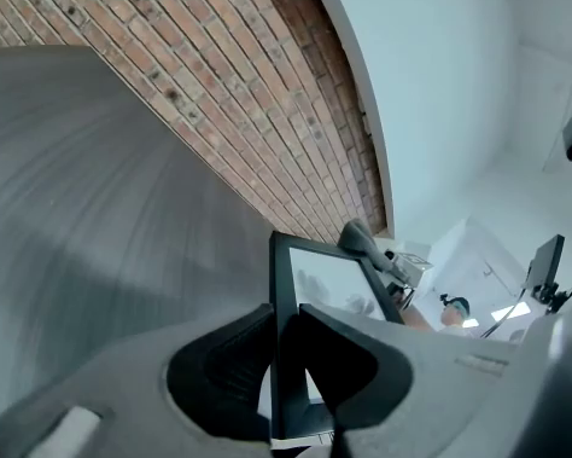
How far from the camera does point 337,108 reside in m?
0.669

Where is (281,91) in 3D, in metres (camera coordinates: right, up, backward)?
(-0.017, 0.506, -0.569)

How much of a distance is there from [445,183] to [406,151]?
0.592 m

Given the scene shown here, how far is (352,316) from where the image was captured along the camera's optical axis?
0.093m

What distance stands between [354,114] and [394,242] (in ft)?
3.602

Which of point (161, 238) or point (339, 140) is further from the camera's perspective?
point (339, 140)

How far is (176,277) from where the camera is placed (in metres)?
0.298

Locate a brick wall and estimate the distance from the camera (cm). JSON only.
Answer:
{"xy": [208, 54], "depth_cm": 41.5}

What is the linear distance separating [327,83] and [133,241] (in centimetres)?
79.7

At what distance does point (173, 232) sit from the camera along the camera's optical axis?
34.6 cm

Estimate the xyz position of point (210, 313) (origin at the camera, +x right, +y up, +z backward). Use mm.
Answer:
(-142, -161, -319)

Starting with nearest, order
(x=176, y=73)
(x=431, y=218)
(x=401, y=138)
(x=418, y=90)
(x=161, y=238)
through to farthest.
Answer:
(x=161, y=238), (x=176, y=73), (x=418, y=90), (x=401, y=138), (x=431, y=218)

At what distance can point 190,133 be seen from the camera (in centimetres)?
57.7

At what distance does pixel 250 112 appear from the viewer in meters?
0.595

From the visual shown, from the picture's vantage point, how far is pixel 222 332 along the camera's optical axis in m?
0.075

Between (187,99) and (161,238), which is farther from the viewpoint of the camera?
(187,99)

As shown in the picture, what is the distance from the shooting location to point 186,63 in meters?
0.411

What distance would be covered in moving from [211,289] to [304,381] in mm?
315
